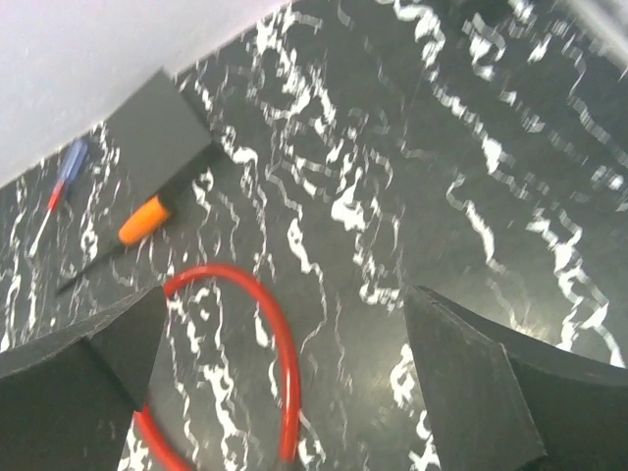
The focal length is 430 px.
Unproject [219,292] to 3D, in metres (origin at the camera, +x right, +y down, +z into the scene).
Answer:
(-0.090, 0.054, 0.398)

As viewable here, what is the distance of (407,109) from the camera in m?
0.393

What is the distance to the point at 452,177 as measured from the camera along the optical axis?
1.161 ft

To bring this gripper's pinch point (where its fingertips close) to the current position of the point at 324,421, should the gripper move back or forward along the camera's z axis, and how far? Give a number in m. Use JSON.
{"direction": "forward", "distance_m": 0.174}

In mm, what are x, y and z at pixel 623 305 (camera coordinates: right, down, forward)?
(198, 45, 281)

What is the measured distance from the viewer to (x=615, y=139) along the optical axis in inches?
12.55

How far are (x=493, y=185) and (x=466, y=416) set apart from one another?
10.77 inches

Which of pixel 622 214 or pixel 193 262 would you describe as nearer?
pixel 622 214

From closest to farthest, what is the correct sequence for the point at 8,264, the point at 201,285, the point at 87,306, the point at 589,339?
the point at 589,339 < the point at 201,285 < the point at 87,306 < the point at 8,264

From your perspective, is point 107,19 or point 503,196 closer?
point 503,196

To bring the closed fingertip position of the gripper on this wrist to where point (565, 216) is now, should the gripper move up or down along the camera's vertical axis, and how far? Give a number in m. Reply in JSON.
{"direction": "up", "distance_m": 0.034}

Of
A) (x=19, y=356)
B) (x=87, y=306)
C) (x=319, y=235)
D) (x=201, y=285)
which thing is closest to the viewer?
(x=19, y=356)

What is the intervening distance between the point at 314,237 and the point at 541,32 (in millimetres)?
260

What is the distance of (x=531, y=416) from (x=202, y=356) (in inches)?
13.61

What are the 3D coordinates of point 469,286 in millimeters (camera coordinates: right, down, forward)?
(114, 37, 320)

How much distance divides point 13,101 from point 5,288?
0.778 feet

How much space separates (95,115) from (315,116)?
1.072ft

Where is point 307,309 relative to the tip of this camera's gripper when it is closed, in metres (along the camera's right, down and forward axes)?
(0.004, 0.042, 0.211)

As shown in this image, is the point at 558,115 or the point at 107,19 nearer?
the point at 558,115

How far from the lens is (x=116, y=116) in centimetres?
51.5

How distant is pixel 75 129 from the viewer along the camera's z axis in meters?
0.567

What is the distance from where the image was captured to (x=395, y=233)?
0.355 meters

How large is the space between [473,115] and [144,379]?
0.337 m

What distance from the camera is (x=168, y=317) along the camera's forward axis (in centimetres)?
41.0

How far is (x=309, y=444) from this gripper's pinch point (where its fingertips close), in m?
0.220

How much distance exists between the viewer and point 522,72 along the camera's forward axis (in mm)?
364

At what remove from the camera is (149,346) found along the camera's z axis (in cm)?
13.1
